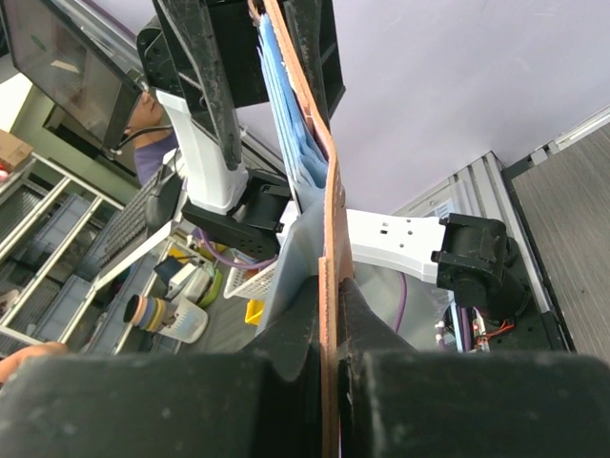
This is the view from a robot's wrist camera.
Prompt: If I'm looking through this camera, how far away is pixel x=597, y=412?
A. 2.9 cm
B. 1.8 cm
Response: A. 2.9 cm

Prompt: Distance of pixel x=358, y=33 from the lens?
A. 13.1 cm
B. 129.6 cm
C. 60.3 cm
D. 28.1 cm
Response: C. 60.3 cm

Prompt: the depth at pixel x=55, y=229?
A. 135.2 cm
B. 80.7 cm
C. 379.7 cm
D. 226.6 cm
Response: C. 379.7 cm

